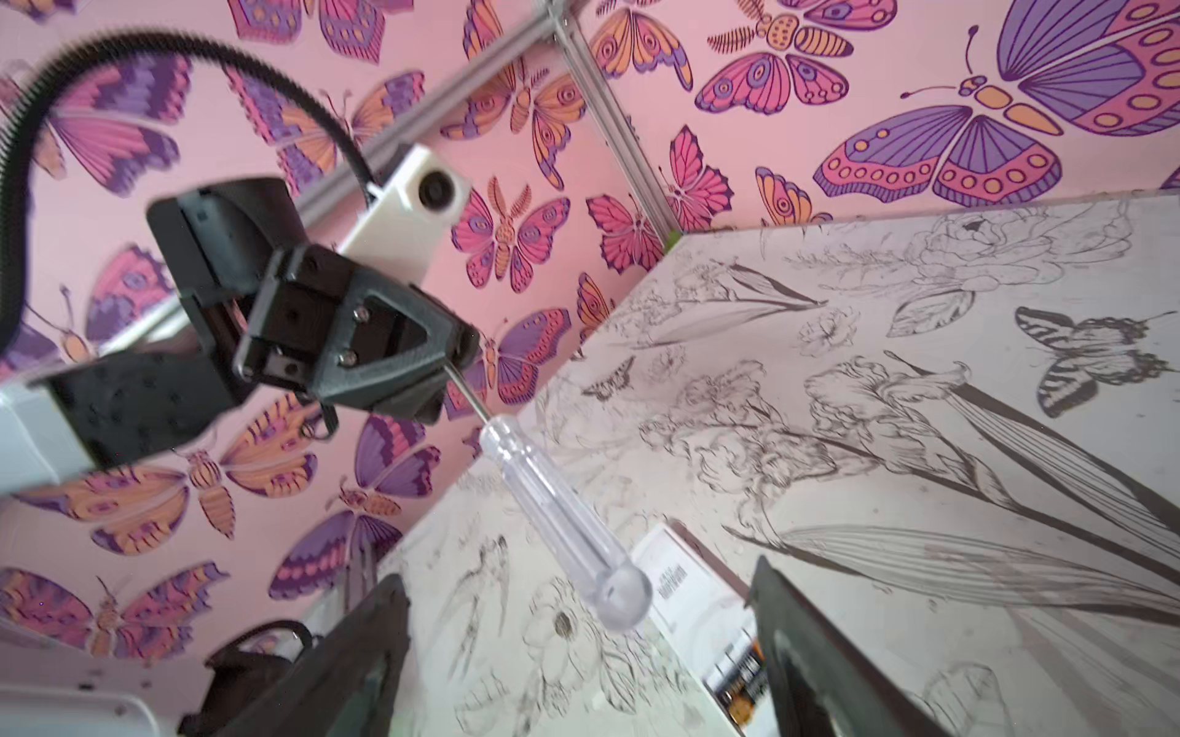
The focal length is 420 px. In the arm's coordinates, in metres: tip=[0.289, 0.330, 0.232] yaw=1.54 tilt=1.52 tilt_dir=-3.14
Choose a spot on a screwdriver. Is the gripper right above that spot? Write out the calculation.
Screwdriver: at (612, 584)
Going straight down, the gripper lands at: (604, 623)
Error right in the picture ≈ 0.004 m
Error up in the picture ≈ 0.006 m
Picture right, in the arm's axes = (cos(yaw), sin(yaw)) = (cos(1.54), sin(1.54)) = (0.031, 1.000)
Picture up, in the arm's axes = (-sin(yaw), cos(yaw)) = (-1.000, 0.031)
Move = error right * picture right + error up * picture up = 0.004 * (0.031, 1.000) + 0.006 * (-1.000, 0.031) = (-0.006, 0.004) m
New position = tip + move = (0.289, 0.330) + (-0.006, 0.004) = (0.283, 0.334) m
Distance to move = sqrt((-0.006)^2 + 0.004^2) = 0.007 m
Lined up (within 0.02 m)? 0.007 < 0.02, so yes
